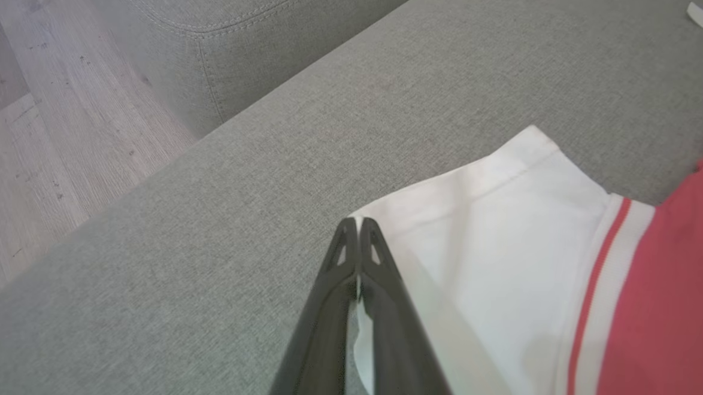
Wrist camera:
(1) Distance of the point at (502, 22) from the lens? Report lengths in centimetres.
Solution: 21.0
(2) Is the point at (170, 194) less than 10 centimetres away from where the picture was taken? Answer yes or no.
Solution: no
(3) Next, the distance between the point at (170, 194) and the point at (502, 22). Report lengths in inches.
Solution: 10.0
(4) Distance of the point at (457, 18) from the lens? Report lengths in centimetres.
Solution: 21.7
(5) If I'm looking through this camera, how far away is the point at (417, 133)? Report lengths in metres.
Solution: 0.172
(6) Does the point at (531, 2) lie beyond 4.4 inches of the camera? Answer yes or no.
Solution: yes
